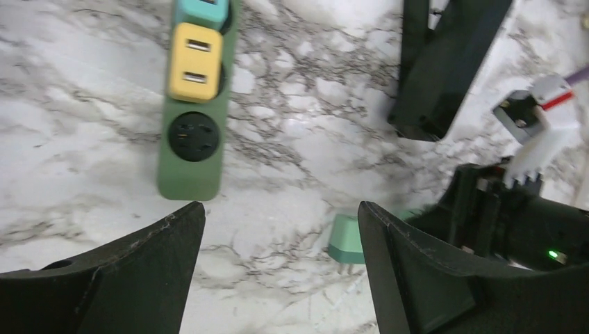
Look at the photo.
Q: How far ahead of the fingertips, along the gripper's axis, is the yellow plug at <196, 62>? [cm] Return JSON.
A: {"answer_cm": 7.5}
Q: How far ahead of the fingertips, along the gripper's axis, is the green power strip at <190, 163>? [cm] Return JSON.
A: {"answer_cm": 6.6}
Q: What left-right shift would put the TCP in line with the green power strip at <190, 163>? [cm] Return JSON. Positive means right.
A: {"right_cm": -7.1}
